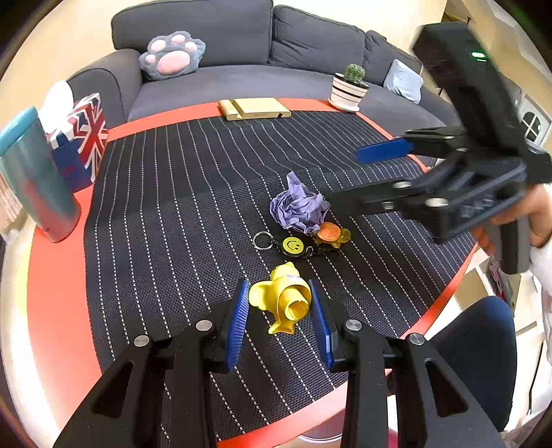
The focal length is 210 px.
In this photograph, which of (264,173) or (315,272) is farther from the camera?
(264,173)

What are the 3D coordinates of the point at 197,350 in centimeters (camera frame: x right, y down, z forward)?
(-2.8, 4.1, 6.3)

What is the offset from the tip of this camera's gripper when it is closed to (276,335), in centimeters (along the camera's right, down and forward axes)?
(-0.1, 4.7, 2.5)

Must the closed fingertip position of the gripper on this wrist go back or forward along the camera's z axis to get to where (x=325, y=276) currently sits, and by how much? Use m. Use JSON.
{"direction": "forward", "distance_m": 0.063}

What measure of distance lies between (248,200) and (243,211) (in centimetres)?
1.5

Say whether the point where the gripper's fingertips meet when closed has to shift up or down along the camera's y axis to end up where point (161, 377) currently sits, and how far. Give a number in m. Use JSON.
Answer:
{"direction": "down", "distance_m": 0.022}

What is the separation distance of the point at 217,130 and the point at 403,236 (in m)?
0.320

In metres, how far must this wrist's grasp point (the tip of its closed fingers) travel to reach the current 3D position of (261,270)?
0.058

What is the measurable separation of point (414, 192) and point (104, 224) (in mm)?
269

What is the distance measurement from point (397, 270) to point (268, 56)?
1.187 meters

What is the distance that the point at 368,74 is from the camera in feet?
3.432

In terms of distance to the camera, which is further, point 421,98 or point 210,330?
point 421,98

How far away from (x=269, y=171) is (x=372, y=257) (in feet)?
0.526

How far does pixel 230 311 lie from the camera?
0.291 ft

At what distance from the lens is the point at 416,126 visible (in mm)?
942

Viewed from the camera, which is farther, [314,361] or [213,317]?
[314,361]

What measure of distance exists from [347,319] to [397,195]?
0.066 m

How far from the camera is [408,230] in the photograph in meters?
0.252

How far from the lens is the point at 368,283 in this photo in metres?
0.196

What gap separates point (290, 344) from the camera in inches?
6.01

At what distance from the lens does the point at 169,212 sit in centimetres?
19.7

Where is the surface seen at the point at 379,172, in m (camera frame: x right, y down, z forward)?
(0.168, -0.101, 0.312)

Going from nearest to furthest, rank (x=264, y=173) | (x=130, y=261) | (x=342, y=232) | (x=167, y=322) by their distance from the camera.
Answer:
1. (x=167, y=322)
2. (x=130, y=261)
3. (x=342, y=232)
4. (x=264, y=173)

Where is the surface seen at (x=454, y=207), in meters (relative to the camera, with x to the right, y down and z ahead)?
(0.085, -0.013, 0.076)

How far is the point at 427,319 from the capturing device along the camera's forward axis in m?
0.178

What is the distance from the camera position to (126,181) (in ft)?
0.718

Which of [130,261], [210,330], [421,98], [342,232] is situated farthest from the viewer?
[421,98]
